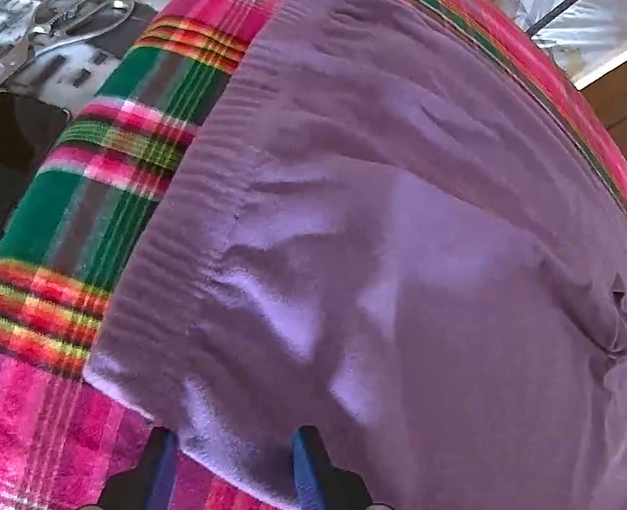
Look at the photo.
From this vantage point, how far off is pixel (500, 352) (centimeters)? Return JSON.
Answer: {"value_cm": 18.5}
Give an estimate of the distance between pixel (69, 34) and pixel (208, 49). Answer in centimeters. Return JSON.
Answer: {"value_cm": 21.1}
Estimate the distance from the camera to pixel (208, 49). Answer in centimeters. Return JSON.
Answer: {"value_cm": 17.4}
How much distance separates the camera from pixel (251, 272) (centimeters)? Return JSON.
Answer: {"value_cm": 13.1}
Looking at this photo, what's the depth of pixel (409, 381) (centimeters)? Return JSON.
Answer: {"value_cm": 15.0}
From where the camera sits, does pixel (341, 185) lie nearer than pixel (69, 34)? Return JSON.
Answer: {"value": true}
What's the distance between pixel (505, 326) and pixel (341, 185) (centimeters)? Return JSON.
Answer: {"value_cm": 11.3}
